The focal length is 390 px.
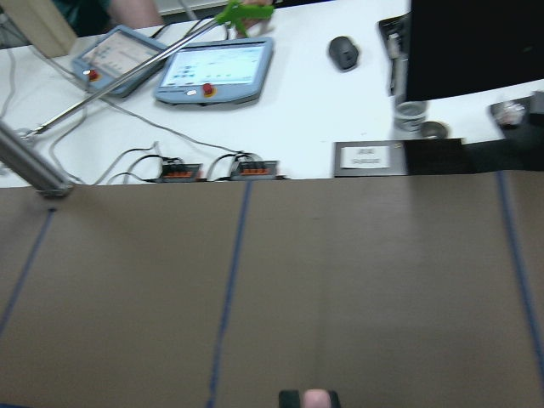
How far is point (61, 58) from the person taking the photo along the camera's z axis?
1293mm

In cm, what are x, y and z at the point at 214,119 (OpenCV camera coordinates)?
(-14.3, -20.4, 96.3)

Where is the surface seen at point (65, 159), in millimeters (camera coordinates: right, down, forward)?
(-535, -112, 1014)

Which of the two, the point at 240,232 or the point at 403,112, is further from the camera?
the point at 403,112

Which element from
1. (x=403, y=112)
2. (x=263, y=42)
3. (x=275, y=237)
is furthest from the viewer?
(x=263, y=42)

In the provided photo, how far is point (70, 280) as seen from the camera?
673 mm

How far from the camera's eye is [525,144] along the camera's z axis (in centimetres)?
69.9

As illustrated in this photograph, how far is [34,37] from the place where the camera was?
1235mm

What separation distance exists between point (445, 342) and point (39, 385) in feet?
1.90

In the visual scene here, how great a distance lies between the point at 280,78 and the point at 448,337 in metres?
0.72

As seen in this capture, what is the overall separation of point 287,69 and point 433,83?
1.501 ft

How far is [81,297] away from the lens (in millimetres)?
650

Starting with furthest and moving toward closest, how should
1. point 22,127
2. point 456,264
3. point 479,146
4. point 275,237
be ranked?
point 22,127 > point 479,146 > point 275,237 > point 456,264

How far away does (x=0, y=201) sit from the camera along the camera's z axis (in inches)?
32.33

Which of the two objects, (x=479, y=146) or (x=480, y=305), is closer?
(x=480, y=305)

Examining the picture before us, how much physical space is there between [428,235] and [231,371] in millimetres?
336

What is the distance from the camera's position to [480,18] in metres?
0.54

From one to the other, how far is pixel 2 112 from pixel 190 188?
870 millimetres

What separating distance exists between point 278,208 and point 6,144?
466mm

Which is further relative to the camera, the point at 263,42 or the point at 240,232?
the point at 263,42

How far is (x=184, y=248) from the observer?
65.4 centimetres

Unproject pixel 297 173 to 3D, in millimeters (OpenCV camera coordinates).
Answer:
(49, -60, 810)

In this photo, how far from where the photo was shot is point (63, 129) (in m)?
1.08
